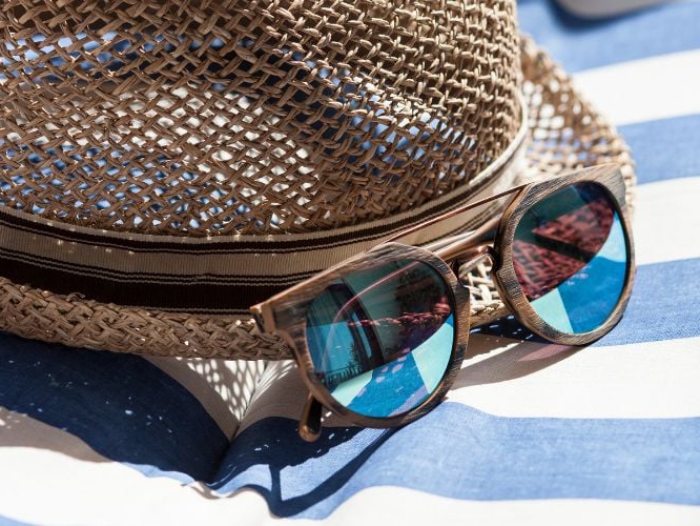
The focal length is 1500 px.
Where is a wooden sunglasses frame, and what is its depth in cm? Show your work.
Location: (451, 271)
Endpoints: (295, 359), (624, 204)
Size in the image = sqrt((624 - 295)^2 + (359 - 204)^2) = 364 px
Actual size ≈ 13.3 cm
Depth = focal length * actual size / size in the image = 1500 * 13.3 / 364 = 54.8 cm
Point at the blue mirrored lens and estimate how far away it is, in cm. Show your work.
Location: (383, 337)
Endpoints: (342, 403), (427, 265)
Size in the image = sqrt((427 - 342)^2 + (403 - 265)^2) = 162 px
Actual size ≈ 5.8 cm
Depth = focal length * actual size / size in the image = 1500 * 5.8 / 162 = 53.7 cm
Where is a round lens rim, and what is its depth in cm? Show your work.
Location: (456, 345)
Endpoints: (337, 417), (450, 267)
Size in the image = sqrt((450 - 337)^2 + (417 - 267)^2) = 188 px
Actual size ≈ 6.6 cm
Depth = focal length * actual size / size in the image = 1500 * 6.6 / 188 = 52.7 cm
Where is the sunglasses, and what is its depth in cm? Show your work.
Location: (426, 304)
Endpoints: (300, 368), (625, 220)
Size in the image = sqrt((625 - 300)^2 + (368 - 220)^2) = 357 px
Actual size ≈ 13.1 cm
Depth = focal length * actual size / size in the image = 1500 * 13.1 / 357 = 55.0 cm
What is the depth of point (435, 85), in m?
0.559
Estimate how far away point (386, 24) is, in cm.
53.7
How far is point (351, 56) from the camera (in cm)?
53.4
